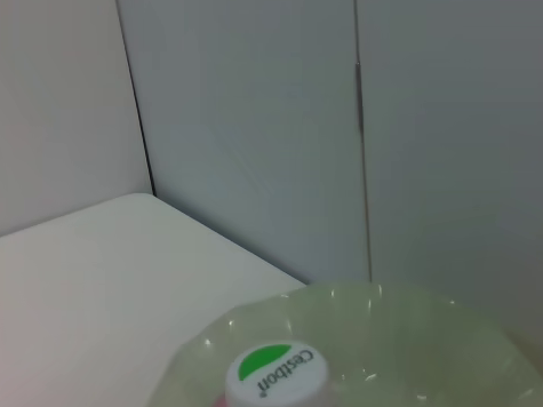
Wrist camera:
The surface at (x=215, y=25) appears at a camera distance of 58.2 cm.
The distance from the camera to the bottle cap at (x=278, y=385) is 20.4 cm.
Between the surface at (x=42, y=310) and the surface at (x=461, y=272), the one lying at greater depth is the surface at (x=42, y=310).
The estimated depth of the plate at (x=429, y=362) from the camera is 43.9 cm.
